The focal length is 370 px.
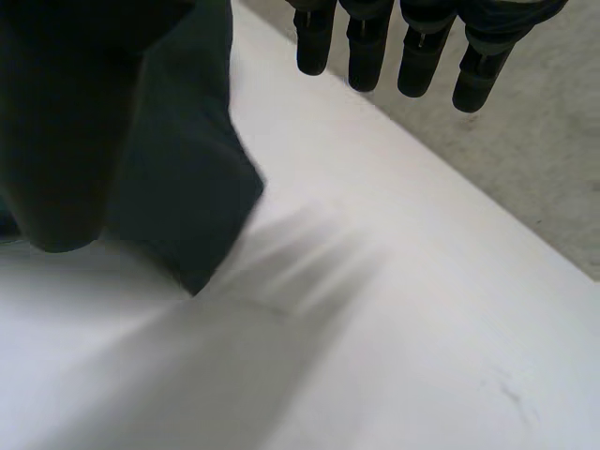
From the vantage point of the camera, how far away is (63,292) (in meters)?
0.193

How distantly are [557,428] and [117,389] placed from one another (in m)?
0.324

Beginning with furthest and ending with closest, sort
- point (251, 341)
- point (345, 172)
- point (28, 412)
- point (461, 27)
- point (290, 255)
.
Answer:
point (461, 27) > point (345, 172) > point (290, 255) > point (251, 341) > point (28, 412)

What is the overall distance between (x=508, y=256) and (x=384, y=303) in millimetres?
274

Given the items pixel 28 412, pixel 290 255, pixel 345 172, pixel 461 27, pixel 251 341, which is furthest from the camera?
pixel 461 27

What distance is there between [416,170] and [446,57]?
8.06 inches

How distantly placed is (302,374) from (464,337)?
166 mm

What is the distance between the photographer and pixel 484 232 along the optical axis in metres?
0.493

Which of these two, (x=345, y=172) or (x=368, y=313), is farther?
(x=345, y=172)

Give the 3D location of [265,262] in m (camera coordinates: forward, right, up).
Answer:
(0.270, -0.023, -0.030)

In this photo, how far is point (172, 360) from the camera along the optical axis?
0.192m

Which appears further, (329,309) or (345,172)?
(345,172)

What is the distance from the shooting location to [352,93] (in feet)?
2.229

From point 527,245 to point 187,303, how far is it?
0.515m

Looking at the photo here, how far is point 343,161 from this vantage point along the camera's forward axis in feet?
1.466

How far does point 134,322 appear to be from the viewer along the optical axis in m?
0.197

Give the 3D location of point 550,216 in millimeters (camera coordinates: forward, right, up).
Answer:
(579, 402, 9)

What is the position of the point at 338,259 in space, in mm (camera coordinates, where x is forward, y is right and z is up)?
(309, 35, -31)

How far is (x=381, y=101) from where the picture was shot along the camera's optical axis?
0.672 metres

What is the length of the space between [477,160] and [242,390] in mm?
564

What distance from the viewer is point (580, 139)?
0.527 metres

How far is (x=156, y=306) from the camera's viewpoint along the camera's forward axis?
8.24 inches
